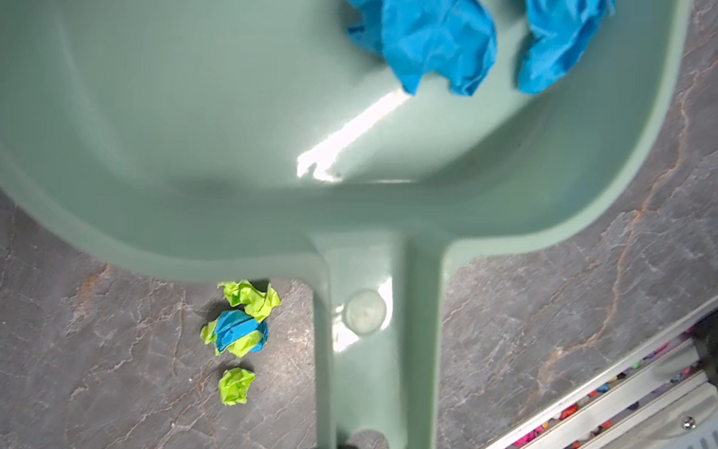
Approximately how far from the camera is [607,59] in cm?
10.5

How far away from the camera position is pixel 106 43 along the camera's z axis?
0.080 meters

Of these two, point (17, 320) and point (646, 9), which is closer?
point (646, 9)

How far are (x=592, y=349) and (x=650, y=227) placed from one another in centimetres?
8.5

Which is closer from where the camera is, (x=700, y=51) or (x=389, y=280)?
(x=389, y=280)

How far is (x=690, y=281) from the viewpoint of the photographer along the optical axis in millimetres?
283

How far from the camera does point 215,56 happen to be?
0.089m

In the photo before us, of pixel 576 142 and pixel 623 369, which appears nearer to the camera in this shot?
pixel 576 142

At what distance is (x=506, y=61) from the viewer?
4.32 inches

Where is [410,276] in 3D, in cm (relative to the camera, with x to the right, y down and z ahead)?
(1.1, 1.1, 8.7)

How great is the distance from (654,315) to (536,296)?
0.091 meters

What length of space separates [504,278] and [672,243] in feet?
0.381

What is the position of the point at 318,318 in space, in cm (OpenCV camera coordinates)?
(-0.9, 1.8, 7.6)

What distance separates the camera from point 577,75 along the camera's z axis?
4.32 inches

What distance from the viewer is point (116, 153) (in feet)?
0.269

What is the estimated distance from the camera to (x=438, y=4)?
91mm

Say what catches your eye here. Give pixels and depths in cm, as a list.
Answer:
- tabletop (67,421): 21.6 cm
- dustpan (183,102): 8.8 cm

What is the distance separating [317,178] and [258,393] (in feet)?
0.616
